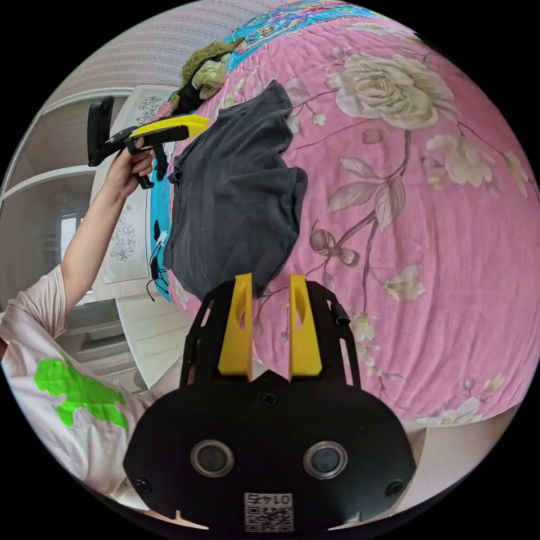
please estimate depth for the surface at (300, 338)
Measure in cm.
roughly 7.0 centimeters

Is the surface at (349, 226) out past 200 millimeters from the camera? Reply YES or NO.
NO

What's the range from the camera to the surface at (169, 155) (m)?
roughly 0.518 meters

